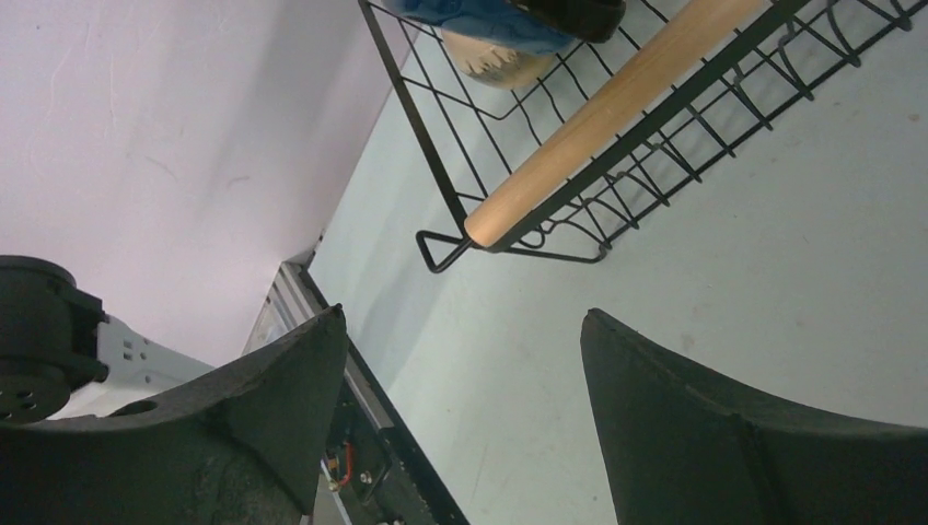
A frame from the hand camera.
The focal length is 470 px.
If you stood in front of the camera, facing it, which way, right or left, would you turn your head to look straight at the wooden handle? left
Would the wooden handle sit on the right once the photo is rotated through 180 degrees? no
